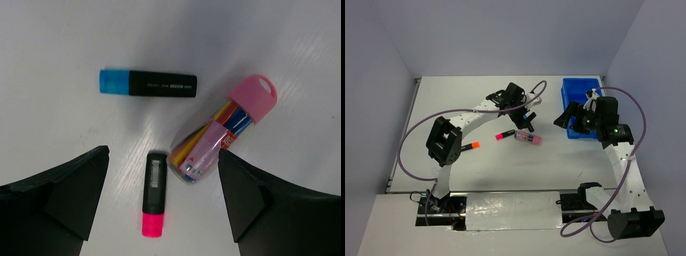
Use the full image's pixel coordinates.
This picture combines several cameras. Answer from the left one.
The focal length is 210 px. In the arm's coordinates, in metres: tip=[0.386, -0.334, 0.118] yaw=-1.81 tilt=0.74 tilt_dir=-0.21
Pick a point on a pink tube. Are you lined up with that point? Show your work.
Pink tube: at (223, 130)
Where the gripper would land if lowered vertically: (167, 132)
Error right in the image ≈ 0.056 m
Error up in the image ≈ 0.008 m
Image right, in the arm's axes = (cos(yaw), sin(yaw)) = (cos(-1.81), sin(-1.81)) = (-0.237, -0.972)
Image up, in the arm's axes = (-sin(yaw), cos(yaw)) = (0.972, -0.237)
Move = error right × image right + error up × image up = 0.056 × (-0.237, -0.972) + 0.008 × (0.972, -0.237) = (-0.005, -0.056) m
Target = tip + move = (0.386, -0.334) + (-0.005, -0.056) = (0.381, -0.390) m
Length of the move = √((-0.005)² + (-0.056)²) = 0.056 m
Lined up (within 0.02 m)? 0.056 ≥ 0.02, so no
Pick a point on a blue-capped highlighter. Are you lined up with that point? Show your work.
Blue-capped highlighter: at (148, 83)
Where the gripper would land if lowered vertically: (167, 132)
Error right in the image ≈ -0.021 m
Error up in the image ≈ 0.055 m
Image right, in the arm's axes = (cos(yaw), sin(yaw)) = (cos(-1.81), sin(-1.81)) = (-0.237, -0.972)
Image up, in the arm's axes = (-sin(yaw), cos(yaw)) = (0.972, -0.237)
Move = error right × image right + error up × image up = -0.021 × (-0.237, -0.972) + 0.055 × (0.972, -0.237) = (0.058, 0.007) m
Target = tip + move = (0.386, -0.334) + (0.058, 0.007) = (0.444, -0.327) m
Length of the move = √(0.058² + 0.007²) = 0.058 m
Lined up (within 0.02 m)? 0.058 ≥ 0.02, so no
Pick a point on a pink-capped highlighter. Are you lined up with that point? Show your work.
Pink-capped highlighter: at (154, 193)
Where the gripper would land if lowered vertically: (167, 132)
Error right in the image ≈ -0.015 m
Error up in the image ≈ -0.072 m
Image right, in the arm's axes = (cos(yaw), sin(yaw)) = (cos(-1.81), sin(-1.81)) = (-0.237, -0.972)
Image up, in the arm's axes = (-sin(yaw), cos(yaw)) = (0.972, -0.237)
Move = error right × image right + error up × image up = -0.015 × (-0.237, -0.972) + (-0.072) × (0.972, -0.237) = (-0.066, 0.032) m
Target = tip + move = (0.386, -0.334) + (-0.066, 0.032) = (0.320, -0.302) m
Length of the move = √((-0.066)² + 0.032²) = 0.073 m
Lined up (within 0.02 m)? 0.073 ≥ 0.02, so no
